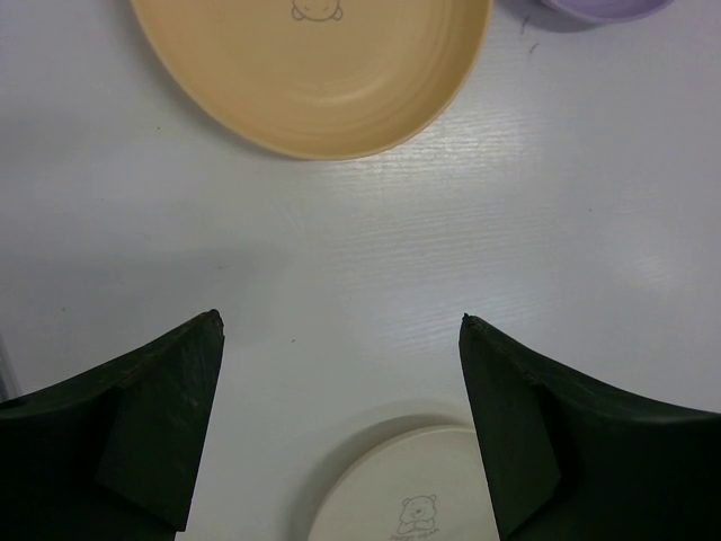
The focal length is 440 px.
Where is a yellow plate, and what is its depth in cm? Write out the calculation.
Position in the image: (317, 79)
Edges: (176, 80), (464, 80)
Apparent size = 464 − 176 = 288 px
Real size ≈ 16.4 cm
Distance from the camera = focal length × real size ÷ apparent size = 440 × 16.4 ÷ 288 = 25.1 cm
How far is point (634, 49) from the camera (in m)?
0.320
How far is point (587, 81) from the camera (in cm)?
31.5
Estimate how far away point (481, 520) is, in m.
0.385
